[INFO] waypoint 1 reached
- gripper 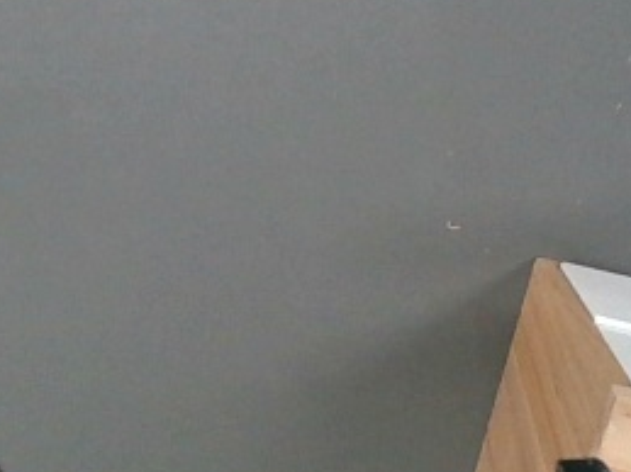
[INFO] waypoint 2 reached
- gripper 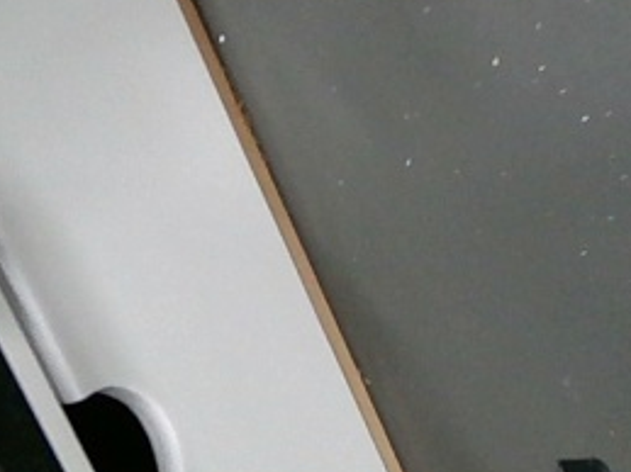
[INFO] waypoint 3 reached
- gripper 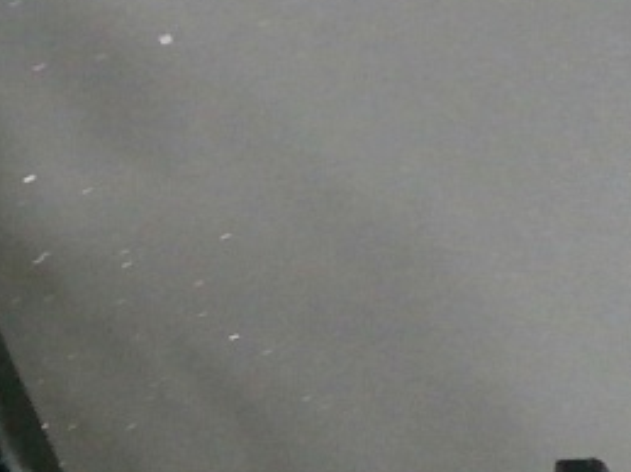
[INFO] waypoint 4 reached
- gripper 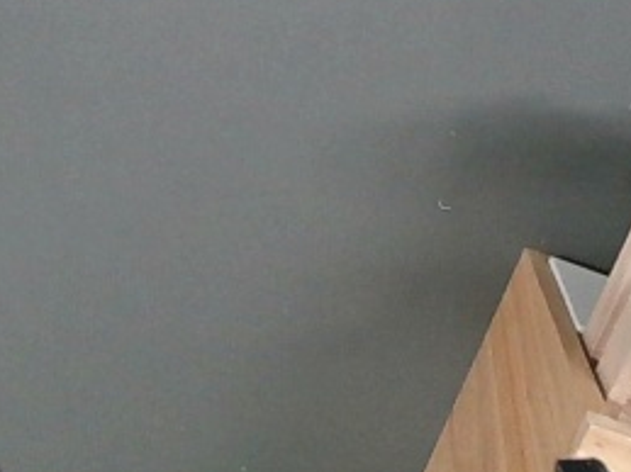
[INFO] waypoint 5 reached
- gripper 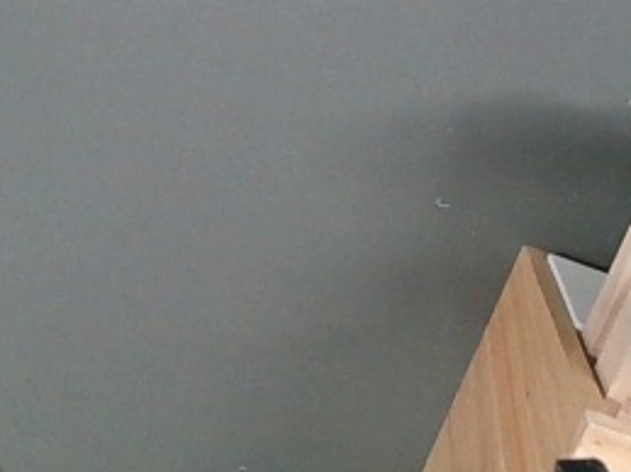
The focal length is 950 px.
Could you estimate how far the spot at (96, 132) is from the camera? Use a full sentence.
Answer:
In this image, the depth of the spot at (96, 132) is roughly 57.4 cm.
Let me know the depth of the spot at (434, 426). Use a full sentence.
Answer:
The scene depth at the spot at (434, 426) is 62.2 cm.
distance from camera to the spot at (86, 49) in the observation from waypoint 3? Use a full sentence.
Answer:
The distance from the camera to the spot at (86, 49) in the observation from waypoint 3 is 28.1 cm.
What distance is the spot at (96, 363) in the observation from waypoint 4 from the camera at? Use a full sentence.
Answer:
The estimated depth of the spot at (96, 363) in the observation from waypoint 4 from the camera is 63.0 cm.
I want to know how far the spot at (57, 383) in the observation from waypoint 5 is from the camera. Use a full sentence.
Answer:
Judging by eye, the spot at (57, 383) in the observation from waypoint 5 is 63.5 cm from the camera.
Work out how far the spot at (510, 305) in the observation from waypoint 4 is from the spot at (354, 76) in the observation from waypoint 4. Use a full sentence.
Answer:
The real-world distance between the spot at (510, 305) in the observation from waypoint 4 and the spot at (354, 76) in the observation from waypoint 4 is approximately 16.5 cm.
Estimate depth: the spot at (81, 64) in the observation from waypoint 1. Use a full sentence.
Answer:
The scene depth at the spot at (81, 64) in the observation from waypoint 1 is 58.0 cm.
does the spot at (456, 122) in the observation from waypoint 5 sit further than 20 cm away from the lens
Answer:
yes
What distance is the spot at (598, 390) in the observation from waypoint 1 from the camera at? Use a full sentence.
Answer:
The distance between the lens and the spot at (598, 390) in the observation from waypoint 1 is 41.4 cm.
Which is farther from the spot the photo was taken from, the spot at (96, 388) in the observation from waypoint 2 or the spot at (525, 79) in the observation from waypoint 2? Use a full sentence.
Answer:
As for the spot at (96, 388) in the observation from waypoint 2 and the spot at (525, 79) in the observation from waypoint 2, the farther away is the spot at (525, 79) in the observation from waypoint 2.
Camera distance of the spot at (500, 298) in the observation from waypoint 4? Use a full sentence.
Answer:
Measured from the camera, the spot at (500, 298) in the observation from waypoint 4 is 58.9 cm away.
